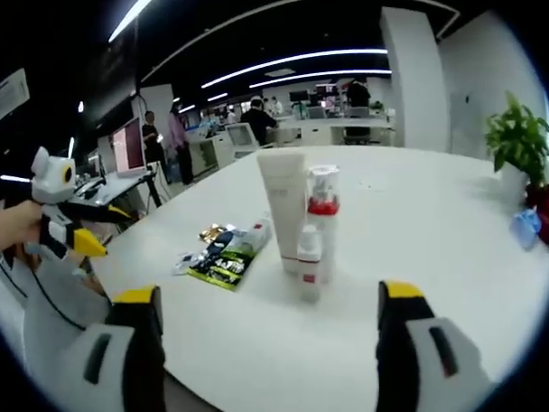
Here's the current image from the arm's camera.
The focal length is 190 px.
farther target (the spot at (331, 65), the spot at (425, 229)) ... The spot at (331, 65)
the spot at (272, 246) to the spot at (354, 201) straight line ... 10 inches
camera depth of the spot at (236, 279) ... 11 inches
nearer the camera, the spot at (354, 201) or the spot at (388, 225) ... The spot at (388, 225)
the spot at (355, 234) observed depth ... 14 inches
